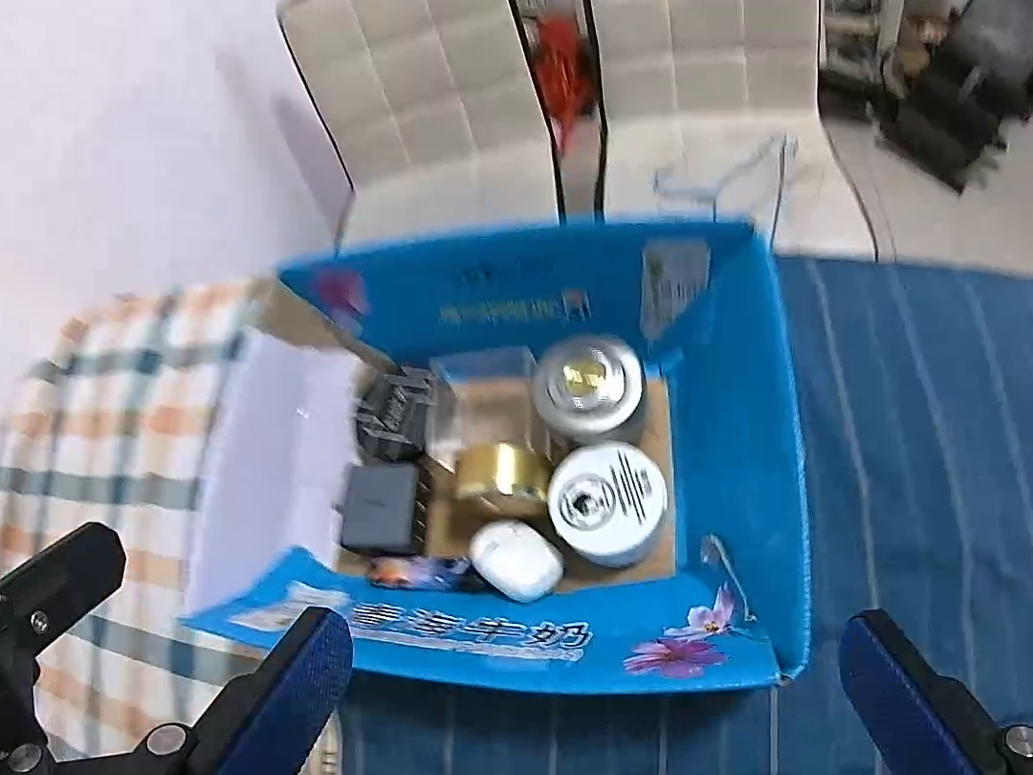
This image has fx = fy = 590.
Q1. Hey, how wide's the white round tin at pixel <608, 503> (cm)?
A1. 6.5 centimetres wide.

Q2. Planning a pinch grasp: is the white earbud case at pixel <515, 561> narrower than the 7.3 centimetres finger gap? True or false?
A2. True.

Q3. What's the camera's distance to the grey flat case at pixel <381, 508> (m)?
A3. Estimated at 0.345 metres.

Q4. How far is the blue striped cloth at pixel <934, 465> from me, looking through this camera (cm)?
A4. Somewhere near 34.0 centimetres.

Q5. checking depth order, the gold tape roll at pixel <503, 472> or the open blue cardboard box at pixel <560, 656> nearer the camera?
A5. The open blue cardboard box is in front.

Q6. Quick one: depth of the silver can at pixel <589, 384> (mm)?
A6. Depth: 328 millimetres.

